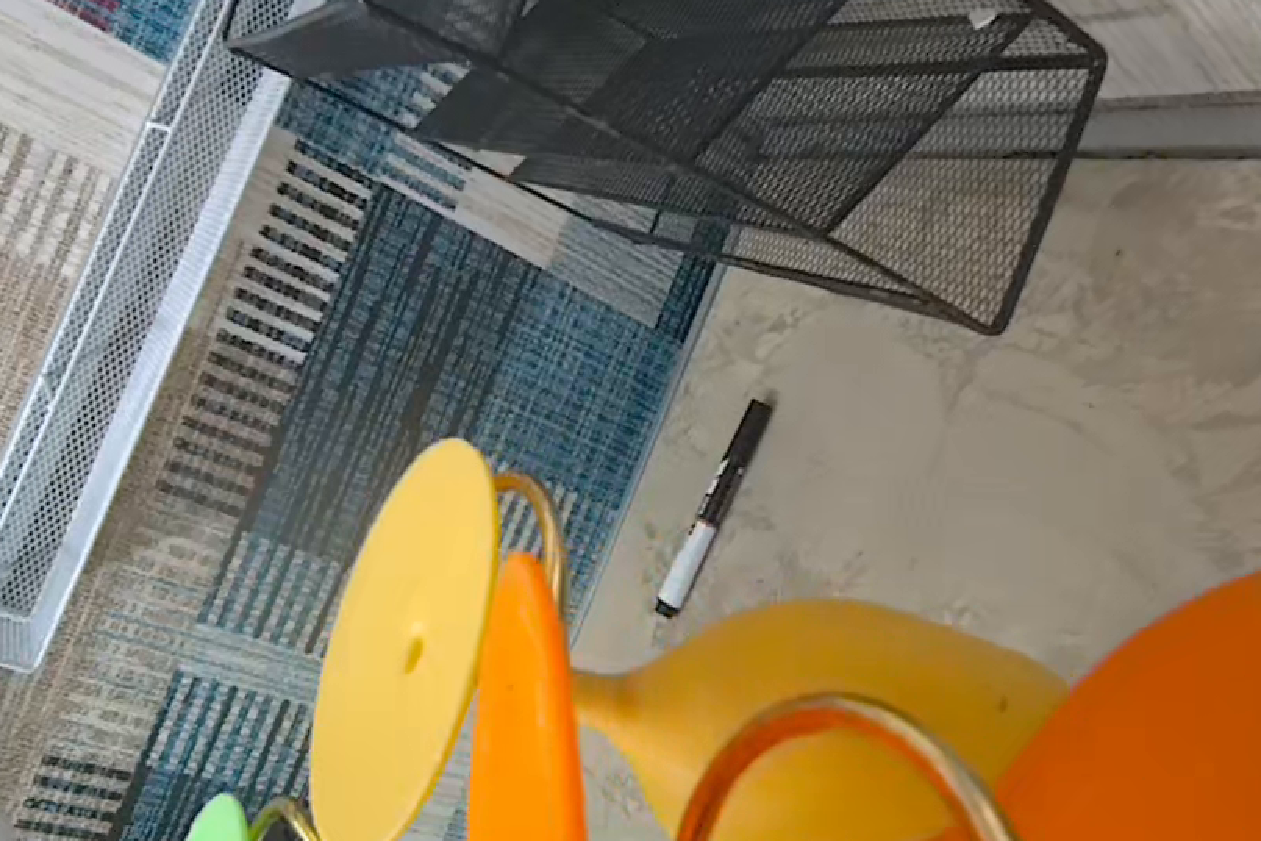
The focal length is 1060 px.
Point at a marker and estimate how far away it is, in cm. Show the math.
Pixel: (757, 418)
Opposite edges: (663, 616), (764, 401)
Apparent span = √((764 - 663)² + (616 - 401)²) = 238 px
True span ≈ 14.7 cm
Distance = focal length × true span / apparent span = 1060 × 14.7 / 238 = 65.5 cm
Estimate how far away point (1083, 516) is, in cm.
47.8
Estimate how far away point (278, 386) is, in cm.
74.6
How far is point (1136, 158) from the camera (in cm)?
51.7
